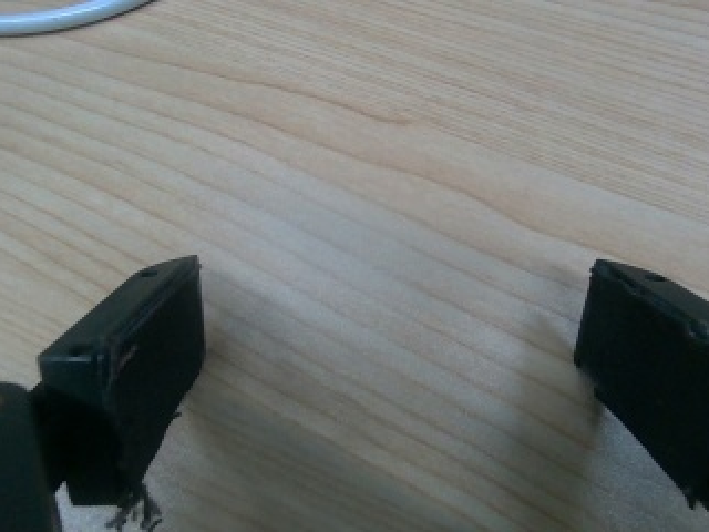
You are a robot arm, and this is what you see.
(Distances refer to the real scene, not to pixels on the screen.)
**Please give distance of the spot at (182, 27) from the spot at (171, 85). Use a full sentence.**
The vector from the spot at (182, 27) to the spot at (171, 85) has a length of 1.1 inches.

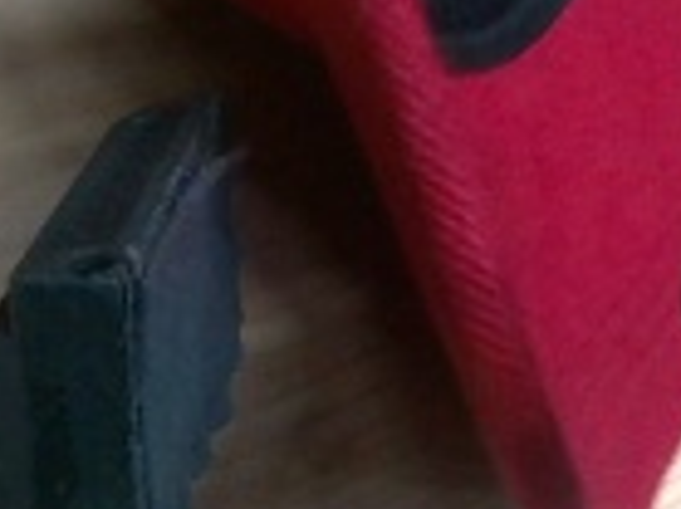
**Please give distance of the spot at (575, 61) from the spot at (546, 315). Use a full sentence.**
The vector from the spot at (575, 61) to the spot at (546, 315) has a length of 2.1 inches.

